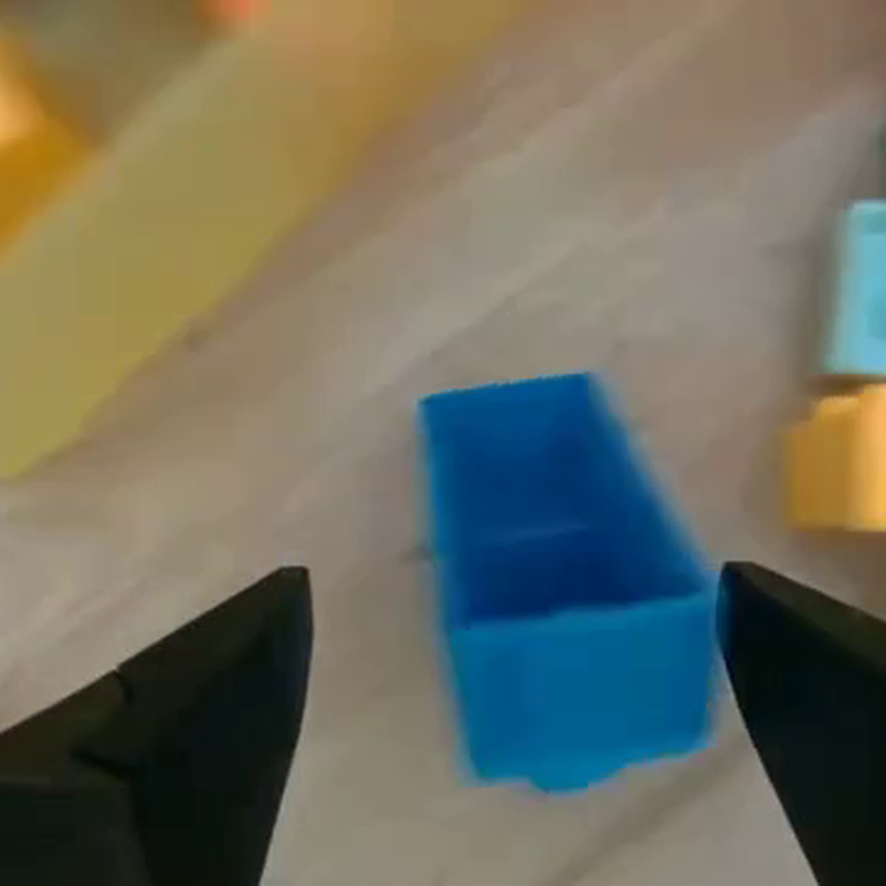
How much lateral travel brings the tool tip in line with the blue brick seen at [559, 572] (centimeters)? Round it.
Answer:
Right 1 centimeter.
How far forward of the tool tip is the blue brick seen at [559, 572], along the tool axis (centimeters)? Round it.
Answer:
3 centimeters.
